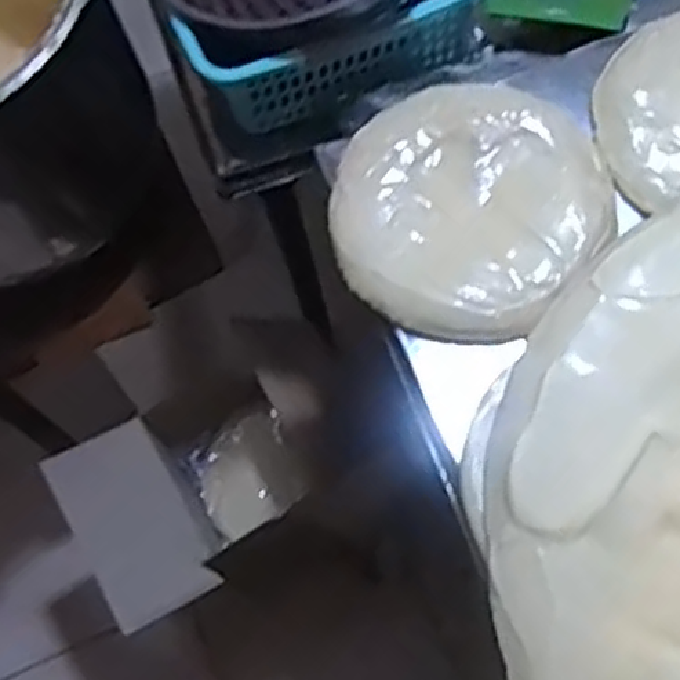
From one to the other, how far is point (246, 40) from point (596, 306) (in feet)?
1.723

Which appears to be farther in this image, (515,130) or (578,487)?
(515,130)

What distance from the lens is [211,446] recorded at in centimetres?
120.2

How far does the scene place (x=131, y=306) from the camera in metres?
1.073

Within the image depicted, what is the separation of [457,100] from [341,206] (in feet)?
0.373

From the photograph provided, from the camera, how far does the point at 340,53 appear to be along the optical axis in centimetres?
75.0

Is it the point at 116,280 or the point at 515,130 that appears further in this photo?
the point at 116,280

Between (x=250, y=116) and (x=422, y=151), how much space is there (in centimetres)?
17.5

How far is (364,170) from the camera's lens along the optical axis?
0.684 metres

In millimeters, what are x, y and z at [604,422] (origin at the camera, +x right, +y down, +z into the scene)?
(68, 21, 235)

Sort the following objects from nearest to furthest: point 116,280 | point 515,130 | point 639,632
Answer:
1. point 639,632
2. point 515,130
3. point 116,280

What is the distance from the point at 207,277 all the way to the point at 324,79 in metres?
0.378

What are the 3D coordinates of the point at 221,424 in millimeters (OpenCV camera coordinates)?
(-141, 105, 1197)

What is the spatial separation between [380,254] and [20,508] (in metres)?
0.947

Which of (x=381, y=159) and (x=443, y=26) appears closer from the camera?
(x=381, y=159)

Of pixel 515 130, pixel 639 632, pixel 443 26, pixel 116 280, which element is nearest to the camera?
pixel 639 632

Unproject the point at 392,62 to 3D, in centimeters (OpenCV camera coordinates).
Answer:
(4.5, -23.0, 78.6)

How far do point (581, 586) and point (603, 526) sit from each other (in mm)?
16

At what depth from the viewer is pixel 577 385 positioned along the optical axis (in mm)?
239

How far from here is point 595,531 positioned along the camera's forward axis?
9.08 inches

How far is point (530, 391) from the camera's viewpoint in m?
0.241

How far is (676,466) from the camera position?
0.766 ft

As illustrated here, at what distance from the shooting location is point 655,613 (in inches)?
8.93
